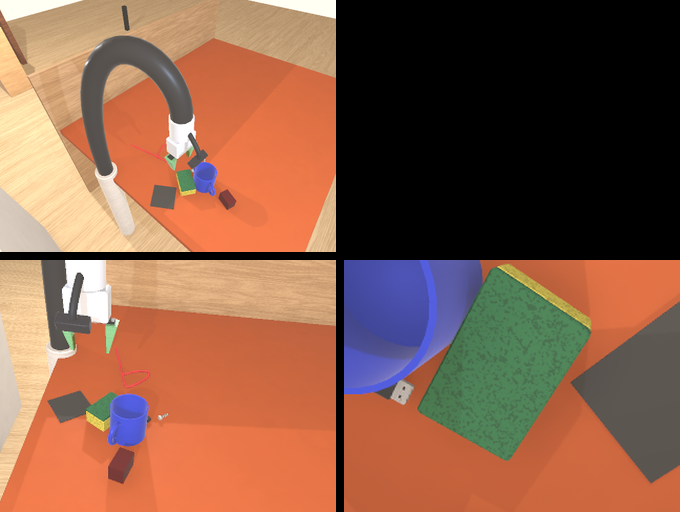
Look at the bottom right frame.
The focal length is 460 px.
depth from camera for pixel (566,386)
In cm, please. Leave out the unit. 28.5
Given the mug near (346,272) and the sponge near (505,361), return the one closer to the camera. sponge
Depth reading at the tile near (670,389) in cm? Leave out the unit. 27.2
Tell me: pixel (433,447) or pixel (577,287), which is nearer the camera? pixel (577,287)
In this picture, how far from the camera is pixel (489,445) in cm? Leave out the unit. 26.1
